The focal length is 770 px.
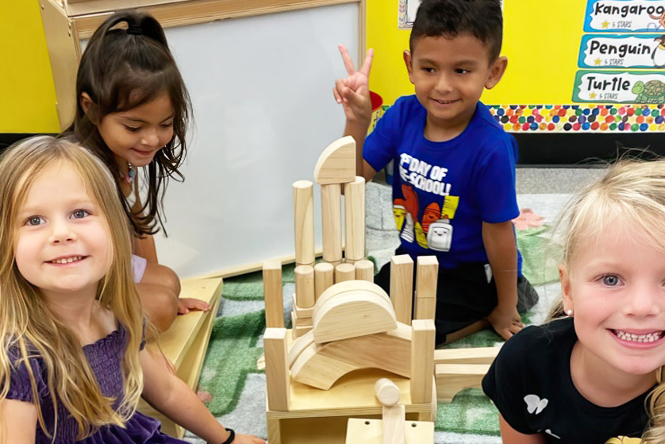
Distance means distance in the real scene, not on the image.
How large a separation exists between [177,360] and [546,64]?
1.20 m

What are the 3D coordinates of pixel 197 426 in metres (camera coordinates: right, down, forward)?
(-0.18, 0.28, 1.04)

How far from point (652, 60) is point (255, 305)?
1.15m

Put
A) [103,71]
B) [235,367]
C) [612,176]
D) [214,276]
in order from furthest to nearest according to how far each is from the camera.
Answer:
[214,276], [235,367], [103,71], [612,176]

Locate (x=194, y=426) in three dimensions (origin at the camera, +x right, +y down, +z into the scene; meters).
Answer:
(-0.19, 0.28, 1.04)

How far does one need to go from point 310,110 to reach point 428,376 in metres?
0.69

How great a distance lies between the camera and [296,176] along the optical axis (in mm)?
1592

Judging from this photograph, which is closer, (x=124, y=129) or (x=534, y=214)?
(x=124, y=129)

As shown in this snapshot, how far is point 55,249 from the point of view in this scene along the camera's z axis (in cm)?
81

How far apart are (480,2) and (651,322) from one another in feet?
2.32

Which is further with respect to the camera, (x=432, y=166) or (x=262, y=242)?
(x=262, y=242)

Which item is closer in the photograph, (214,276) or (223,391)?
(223,391)

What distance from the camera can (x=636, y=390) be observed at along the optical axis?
0.75 metres

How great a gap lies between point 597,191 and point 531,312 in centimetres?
80

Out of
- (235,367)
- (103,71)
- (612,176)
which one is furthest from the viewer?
(235,367)

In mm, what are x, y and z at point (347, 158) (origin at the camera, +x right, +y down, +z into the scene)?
(19, -84, 1011)

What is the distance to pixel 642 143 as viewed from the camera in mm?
1996

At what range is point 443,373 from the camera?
4.06ft

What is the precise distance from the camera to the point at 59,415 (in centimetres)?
84

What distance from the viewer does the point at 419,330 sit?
3.21 feet

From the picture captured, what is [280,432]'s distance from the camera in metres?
1.12

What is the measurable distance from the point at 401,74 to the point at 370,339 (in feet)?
3.41

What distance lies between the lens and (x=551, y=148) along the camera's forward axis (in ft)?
6.62
